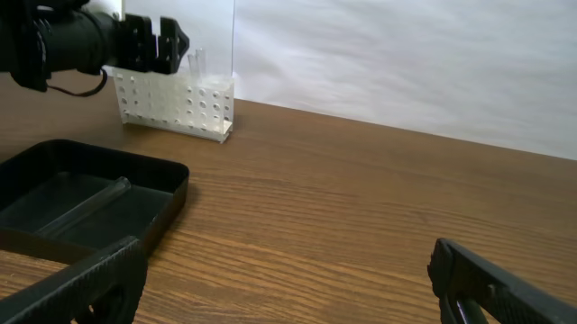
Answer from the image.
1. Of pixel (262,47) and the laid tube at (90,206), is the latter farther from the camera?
no
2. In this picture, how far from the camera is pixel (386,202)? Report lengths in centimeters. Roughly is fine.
41 cm
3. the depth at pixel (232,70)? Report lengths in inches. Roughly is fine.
24 in
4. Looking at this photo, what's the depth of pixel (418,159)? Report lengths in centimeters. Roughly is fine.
53 cm
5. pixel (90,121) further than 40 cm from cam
yes
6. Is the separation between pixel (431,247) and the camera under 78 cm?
yes
